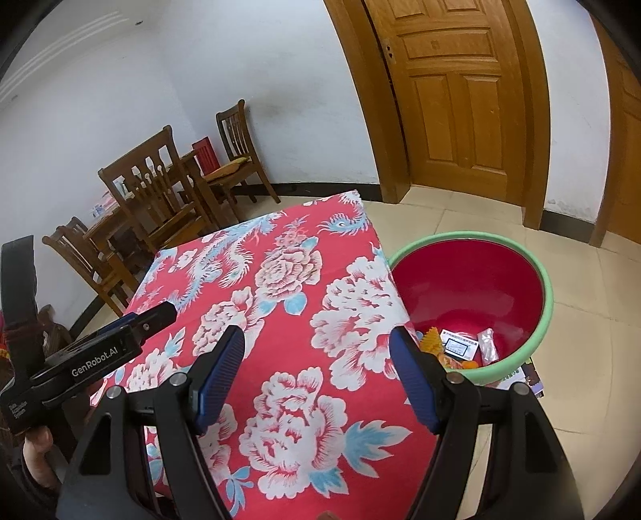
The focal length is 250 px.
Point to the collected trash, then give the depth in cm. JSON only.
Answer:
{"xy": [461, 346], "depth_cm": 42.5}

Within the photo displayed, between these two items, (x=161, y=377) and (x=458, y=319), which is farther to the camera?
(x=458, y=319)

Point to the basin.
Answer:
[549, 305]

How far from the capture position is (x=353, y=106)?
1.160 meters

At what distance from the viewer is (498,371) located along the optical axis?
0.606 ft

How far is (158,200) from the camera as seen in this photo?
1.007 meters

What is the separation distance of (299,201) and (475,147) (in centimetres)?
134.9

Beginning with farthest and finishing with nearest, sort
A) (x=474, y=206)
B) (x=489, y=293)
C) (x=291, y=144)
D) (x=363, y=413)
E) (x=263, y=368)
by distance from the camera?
(x=291, y=144)
(x=474, y=206)
(x=489, y=293)
(x=263, y=368)
(x=363, y=413)

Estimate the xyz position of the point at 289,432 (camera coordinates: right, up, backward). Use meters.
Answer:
(-0.028, -0.157, -0.191)

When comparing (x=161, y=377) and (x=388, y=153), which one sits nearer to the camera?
(x=161, y=377)

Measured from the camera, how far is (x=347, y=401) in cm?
20.2

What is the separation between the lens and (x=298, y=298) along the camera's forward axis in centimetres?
32.3

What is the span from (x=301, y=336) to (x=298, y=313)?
0.037 meters

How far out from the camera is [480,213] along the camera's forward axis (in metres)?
1.154

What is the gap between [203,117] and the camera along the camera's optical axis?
1.944m

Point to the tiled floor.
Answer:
[593, 400]

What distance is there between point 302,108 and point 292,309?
1.497 metres

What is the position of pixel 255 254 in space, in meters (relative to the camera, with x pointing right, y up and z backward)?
(-0.115, 0.020, -0.440)

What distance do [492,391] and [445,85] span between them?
1500 mm

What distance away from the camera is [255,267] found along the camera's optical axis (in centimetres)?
41.0
